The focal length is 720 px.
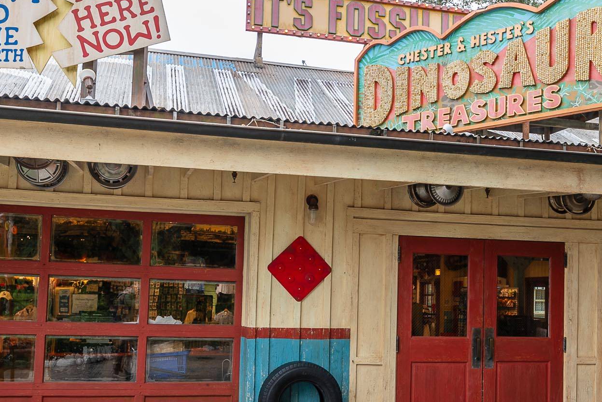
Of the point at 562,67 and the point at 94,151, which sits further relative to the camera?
the point at 562,67

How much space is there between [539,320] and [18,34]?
18.1 ft

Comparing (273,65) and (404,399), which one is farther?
(273,65)

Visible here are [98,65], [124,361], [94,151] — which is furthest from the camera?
[98,65]

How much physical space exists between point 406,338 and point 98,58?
12.4ft

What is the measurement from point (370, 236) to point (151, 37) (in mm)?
2686

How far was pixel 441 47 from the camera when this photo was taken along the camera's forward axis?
8.24 meters

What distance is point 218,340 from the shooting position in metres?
6.48

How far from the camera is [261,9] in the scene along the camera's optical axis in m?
10.9

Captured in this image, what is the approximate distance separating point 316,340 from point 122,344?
1.72m

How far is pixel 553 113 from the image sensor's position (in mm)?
6981

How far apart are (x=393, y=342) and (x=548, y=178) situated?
209 centimetres

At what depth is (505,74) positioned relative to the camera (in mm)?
7508

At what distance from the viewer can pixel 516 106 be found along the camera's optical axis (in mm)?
7330

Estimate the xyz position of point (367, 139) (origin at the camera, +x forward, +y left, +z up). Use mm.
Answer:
(5438, -506, 461)

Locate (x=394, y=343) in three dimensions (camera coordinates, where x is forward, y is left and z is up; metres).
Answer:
(6.64, -0.89, -1.35)

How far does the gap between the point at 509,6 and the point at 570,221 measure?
2.34 meters

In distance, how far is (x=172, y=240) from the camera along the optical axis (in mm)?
6521

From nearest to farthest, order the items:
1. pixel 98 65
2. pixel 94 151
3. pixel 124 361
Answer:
pixel 94 151
pixel 124 361
pixel 98 65

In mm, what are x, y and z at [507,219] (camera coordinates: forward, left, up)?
(6934, -2030, -188)

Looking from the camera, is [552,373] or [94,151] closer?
[94,151]

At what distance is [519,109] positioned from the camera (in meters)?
7.29

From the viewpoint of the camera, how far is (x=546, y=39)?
23.4ft
